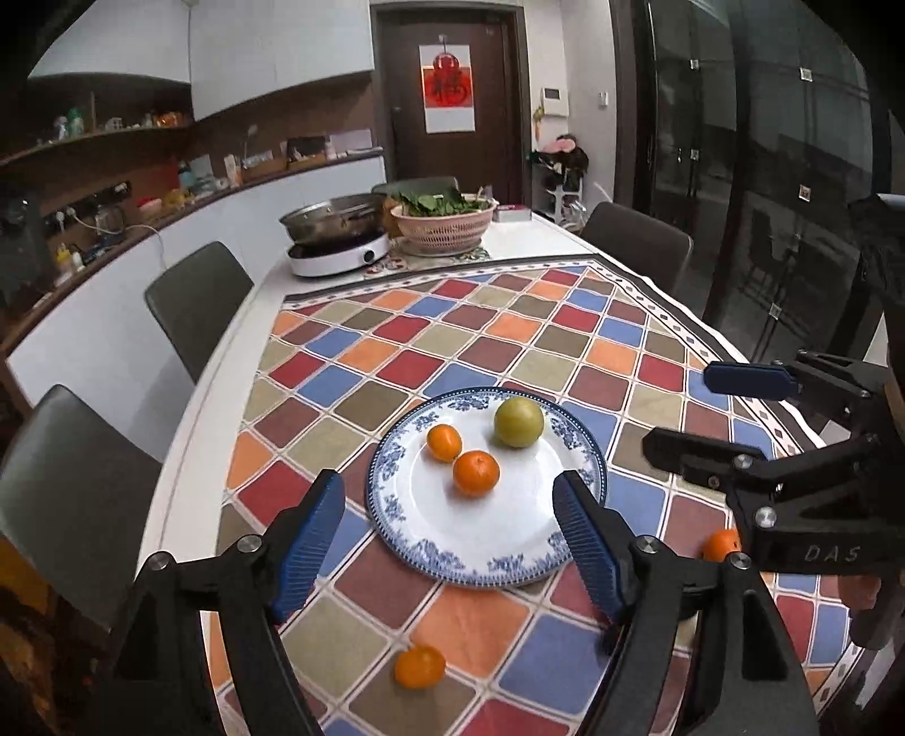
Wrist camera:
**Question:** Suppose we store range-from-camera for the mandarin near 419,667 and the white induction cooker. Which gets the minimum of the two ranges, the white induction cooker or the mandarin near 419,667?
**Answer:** the mandarin

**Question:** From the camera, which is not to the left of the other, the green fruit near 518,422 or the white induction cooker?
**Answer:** the green fruit

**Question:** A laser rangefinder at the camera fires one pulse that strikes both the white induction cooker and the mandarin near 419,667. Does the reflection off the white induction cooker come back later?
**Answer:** yes

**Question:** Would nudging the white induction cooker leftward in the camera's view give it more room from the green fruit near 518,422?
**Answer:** yes

